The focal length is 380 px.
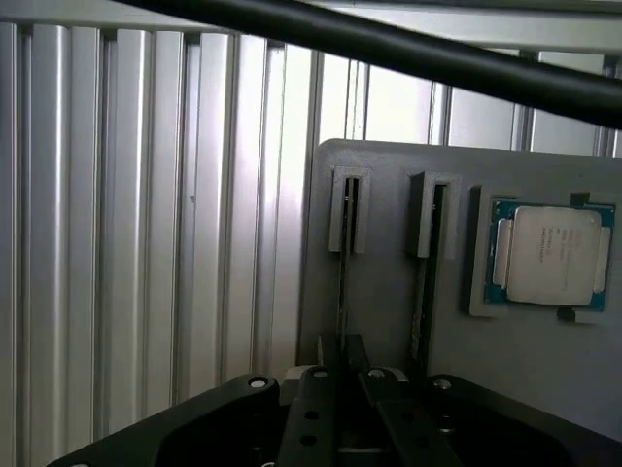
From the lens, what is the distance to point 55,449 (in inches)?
7.73

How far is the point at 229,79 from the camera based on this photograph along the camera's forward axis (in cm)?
18.4

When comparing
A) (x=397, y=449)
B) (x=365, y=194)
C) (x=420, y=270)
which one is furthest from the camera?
(x=420, y=270)

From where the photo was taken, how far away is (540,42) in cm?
17.8

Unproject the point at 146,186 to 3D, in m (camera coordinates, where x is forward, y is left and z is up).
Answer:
(0.188, 0.081, 0.026)

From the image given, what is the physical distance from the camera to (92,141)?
186 millimetres

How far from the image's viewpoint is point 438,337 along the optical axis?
0.181 meters

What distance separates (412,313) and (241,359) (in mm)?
87

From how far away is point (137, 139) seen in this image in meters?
0.185

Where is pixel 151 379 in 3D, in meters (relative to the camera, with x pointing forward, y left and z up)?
(0.193, 0.081, -0.072)

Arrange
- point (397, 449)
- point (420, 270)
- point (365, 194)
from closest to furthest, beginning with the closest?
point (397, 449)
point (365, 194)
point (420, 270)

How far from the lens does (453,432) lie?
0.325 feet

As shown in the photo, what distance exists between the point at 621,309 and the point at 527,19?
14.4 centimetres

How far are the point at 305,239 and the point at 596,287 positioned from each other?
0.430 ft

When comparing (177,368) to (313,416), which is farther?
(177,368)

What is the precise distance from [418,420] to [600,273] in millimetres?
135

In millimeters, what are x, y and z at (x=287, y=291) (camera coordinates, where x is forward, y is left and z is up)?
(189, 11, -26)

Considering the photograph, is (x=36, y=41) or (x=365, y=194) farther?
(x=36, y=41)

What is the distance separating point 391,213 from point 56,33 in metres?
0.181

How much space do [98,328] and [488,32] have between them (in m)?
0.239

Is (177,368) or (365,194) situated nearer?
(365,194)

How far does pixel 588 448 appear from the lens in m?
0.075

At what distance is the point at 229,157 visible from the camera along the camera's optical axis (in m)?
0.186
